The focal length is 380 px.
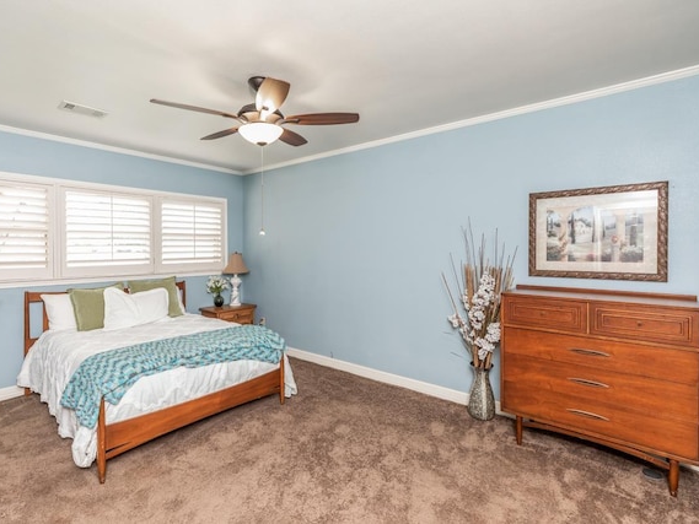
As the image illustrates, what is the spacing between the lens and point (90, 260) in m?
4.03

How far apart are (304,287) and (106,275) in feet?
7.35

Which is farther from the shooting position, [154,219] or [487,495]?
[154,219]

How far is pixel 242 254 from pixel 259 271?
18.4 inches

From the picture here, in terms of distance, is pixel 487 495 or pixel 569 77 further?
pixel 569 77

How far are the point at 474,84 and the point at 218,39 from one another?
67.7 inches

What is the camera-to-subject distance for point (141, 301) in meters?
3.92

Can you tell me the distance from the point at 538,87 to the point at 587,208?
95cm

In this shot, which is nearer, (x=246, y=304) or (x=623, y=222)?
(x=623, y=222)

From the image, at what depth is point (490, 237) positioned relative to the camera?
3.32m

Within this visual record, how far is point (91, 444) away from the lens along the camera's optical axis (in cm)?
234

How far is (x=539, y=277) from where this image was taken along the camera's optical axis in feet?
10.0

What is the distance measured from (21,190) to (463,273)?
428 centimetres

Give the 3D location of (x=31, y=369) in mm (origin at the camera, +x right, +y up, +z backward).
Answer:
(-2991, -1015, -3475)

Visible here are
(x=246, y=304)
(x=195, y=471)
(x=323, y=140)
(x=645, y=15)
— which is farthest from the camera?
(x=246, y=304)

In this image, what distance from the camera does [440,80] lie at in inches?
103

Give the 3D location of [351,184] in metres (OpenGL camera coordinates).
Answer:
(0.02, 0.87, -4.26)

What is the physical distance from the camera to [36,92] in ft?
8.88

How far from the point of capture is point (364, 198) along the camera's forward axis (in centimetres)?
416

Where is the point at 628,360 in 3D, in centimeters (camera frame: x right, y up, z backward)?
(169, -60, -235)

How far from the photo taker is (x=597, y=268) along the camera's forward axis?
9.23ft

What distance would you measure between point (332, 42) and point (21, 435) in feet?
11.8

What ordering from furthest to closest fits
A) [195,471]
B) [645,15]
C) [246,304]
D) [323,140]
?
[246,304], [323,140], [195,471], [645,15]
